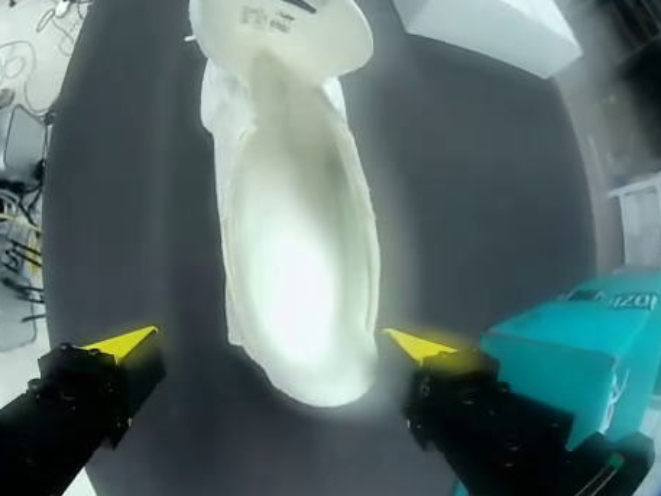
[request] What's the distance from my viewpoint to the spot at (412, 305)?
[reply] Maybe 25.4 centimetres.
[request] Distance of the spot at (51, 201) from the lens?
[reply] Its depth is about 17.5 centimetres.
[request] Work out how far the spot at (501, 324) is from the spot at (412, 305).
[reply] ~11.6 centimetres
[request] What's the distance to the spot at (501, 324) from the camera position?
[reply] About 27.8 centimetres from the camera.
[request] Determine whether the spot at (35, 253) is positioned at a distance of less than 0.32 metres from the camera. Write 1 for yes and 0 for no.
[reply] 0
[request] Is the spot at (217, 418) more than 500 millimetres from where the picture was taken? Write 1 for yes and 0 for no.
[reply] 0
